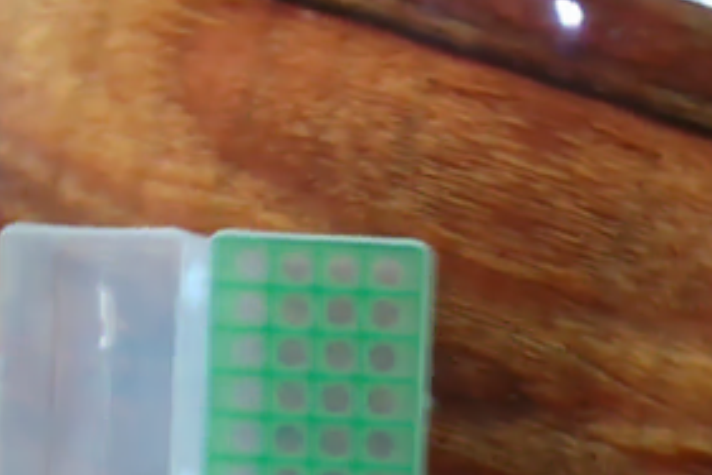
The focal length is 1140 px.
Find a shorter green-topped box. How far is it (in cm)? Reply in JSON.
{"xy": [321, 296], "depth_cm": 44.0}
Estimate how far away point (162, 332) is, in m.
0.541
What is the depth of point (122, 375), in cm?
53.8
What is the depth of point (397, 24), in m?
0.577
